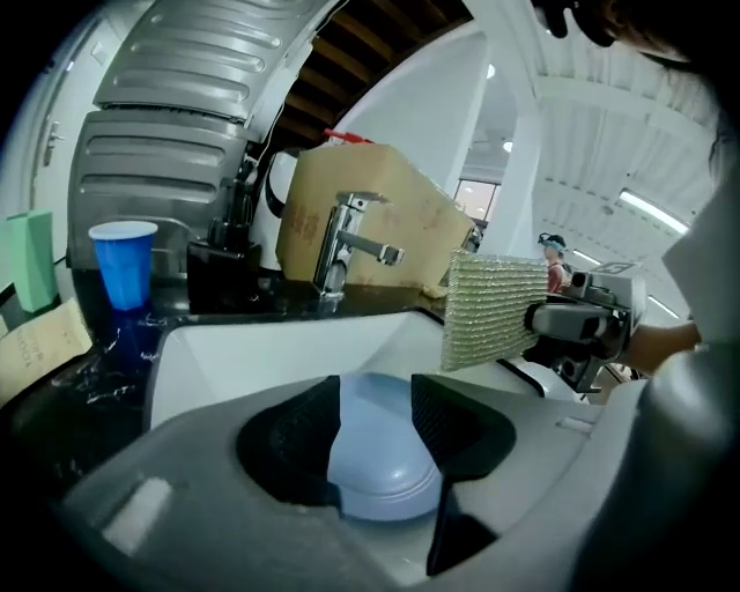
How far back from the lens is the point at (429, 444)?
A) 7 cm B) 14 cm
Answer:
A
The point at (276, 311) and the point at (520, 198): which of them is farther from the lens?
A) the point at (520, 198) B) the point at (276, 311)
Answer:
A
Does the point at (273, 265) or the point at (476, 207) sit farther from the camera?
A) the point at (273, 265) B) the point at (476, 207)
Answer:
B
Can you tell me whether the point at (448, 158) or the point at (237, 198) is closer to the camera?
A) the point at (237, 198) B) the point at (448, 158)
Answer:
A
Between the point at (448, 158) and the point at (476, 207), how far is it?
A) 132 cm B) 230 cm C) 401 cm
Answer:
C
